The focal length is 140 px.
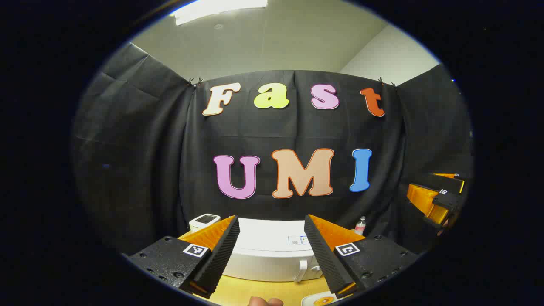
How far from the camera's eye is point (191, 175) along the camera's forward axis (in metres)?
0.75

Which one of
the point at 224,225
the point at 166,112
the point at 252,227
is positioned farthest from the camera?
the point at 166,112

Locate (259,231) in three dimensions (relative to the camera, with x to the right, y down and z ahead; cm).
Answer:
(-4.7, 30.7, 40.8)

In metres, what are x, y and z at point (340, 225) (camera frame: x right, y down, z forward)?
(0.418, 0.487, 0.649)

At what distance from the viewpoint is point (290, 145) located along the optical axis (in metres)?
0.73

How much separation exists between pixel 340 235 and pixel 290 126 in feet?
2.35

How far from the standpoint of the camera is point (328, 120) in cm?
71.8

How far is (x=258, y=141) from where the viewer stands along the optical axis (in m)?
0.76

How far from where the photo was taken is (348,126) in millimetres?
700

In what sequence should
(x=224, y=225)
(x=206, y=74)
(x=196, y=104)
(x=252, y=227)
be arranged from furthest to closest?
(x=206, y=74), (x=196, y=104), (x=252, y=227), (x=224, y=225)

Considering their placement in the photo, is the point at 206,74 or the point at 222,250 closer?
the point at 222,250

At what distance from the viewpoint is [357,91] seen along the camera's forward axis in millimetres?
731

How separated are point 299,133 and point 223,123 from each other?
0.47 meters

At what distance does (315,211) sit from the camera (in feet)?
2.17

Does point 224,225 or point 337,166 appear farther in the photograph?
point 337,166

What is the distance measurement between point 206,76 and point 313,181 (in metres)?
1.59

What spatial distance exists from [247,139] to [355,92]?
83.1 cm

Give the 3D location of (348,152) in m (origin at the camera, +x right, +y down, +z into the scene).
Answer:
(0.434, -0.019, 0.685)

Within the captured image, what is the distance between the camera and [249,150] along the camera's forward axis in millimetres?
754

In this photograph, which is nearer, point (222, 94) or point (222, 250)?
point (222, 250)

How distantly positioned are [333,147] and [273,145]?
33.2cm

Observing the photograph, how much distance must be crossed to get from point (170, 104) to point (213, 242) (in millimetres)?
998

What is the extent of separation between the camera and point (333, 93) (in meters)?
0.75
